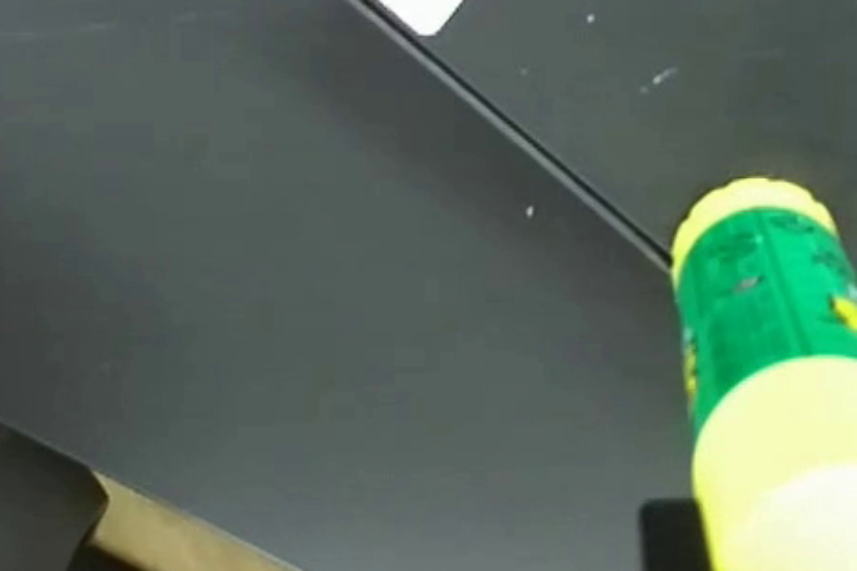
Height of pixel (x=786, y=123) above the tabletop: 7.8 cm.
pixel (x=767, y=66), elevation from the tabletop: 7.8 cm.
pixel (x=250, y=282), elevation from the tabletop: 0.0 cm.
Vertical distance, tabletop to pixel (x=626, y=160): 7.9 cm.
